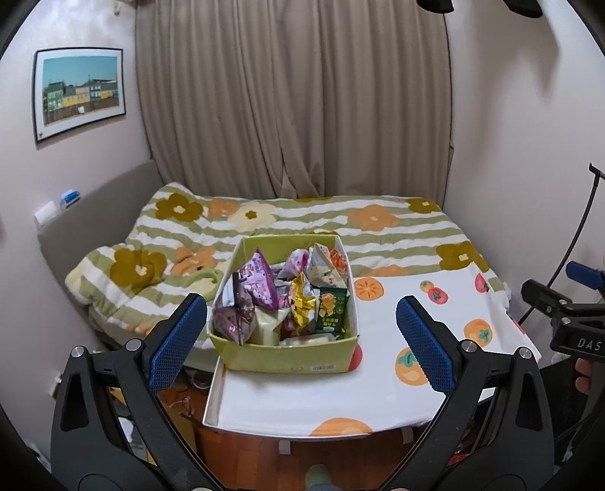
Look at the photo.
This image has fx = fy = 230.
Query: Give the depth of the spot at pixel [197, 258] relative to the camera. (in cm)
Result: Around 102.1 centimeters
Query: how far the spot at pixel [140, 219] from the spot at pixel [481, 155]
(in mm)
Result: Around 1966 millimeters
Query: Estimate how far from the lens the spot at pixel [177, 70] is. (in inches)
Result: Around 43.8 inches
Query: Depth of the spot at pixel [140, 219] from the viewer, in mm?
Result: Around 1090 millimeters
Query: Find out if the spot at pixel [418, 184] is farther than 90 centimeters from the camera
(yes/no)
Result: Yes
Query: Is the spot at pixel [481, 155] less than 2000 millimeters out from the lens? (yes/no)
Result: Yes
